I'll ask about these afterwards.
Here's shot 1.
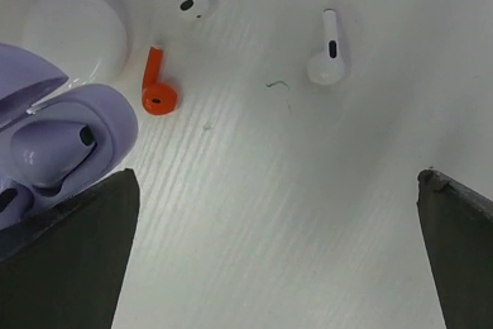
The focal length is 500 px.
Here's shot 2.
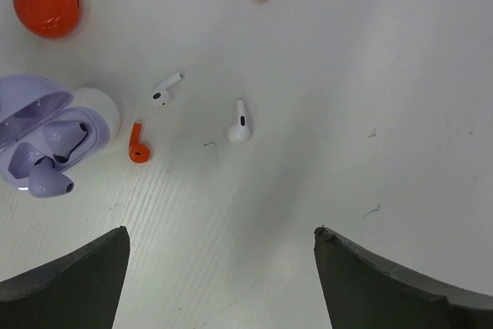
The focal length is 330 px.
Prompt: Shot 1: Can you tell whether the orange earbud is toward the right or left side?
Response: Left

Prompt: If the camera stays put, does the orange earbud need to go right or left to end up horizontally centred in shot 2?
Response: Right

